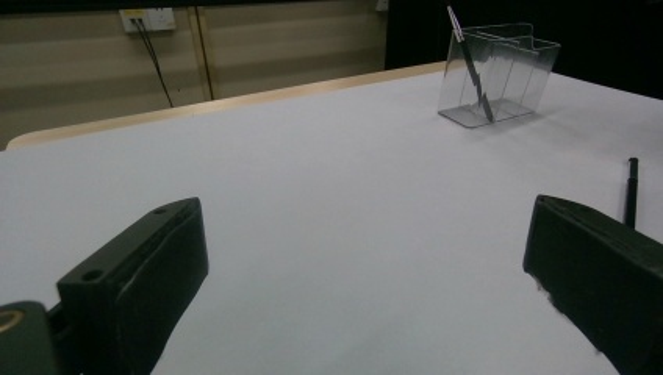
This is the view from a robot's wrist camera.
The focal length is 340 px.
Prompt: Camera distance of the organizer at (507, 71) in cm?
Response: 37.5 centimeters

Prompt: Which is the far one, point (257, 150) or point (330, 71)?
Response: point (330, 71)

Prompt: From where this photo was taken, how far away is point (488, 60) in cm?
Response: 36.2 centimeters

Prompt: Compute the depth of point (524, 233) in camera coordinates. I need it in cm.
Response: 25.2 centimeters

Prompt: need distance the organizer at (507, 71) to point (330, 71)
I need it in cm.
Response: 148.2 centimeters

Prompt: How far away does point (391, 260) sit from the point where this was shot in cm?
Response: 22.7 centimeters

